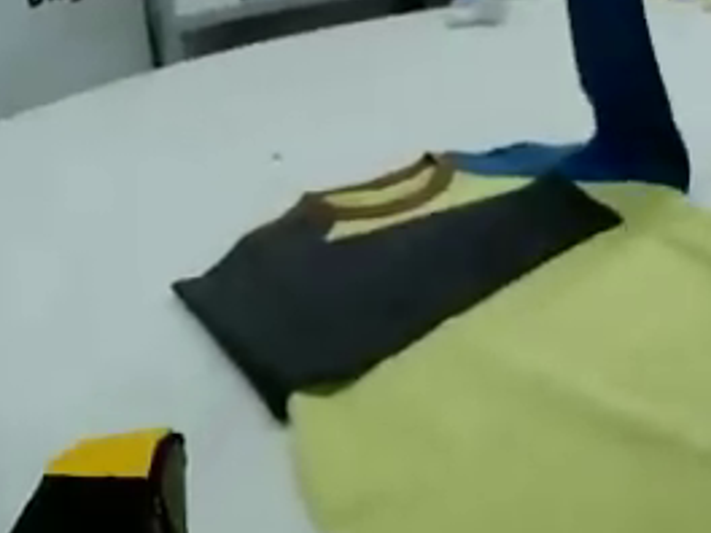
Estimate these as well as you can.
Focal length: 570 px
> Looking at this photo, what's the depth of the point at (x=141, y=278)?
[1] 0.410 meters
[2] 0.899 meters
1
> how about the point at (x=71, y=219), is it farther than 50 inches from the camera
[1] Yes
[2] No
2
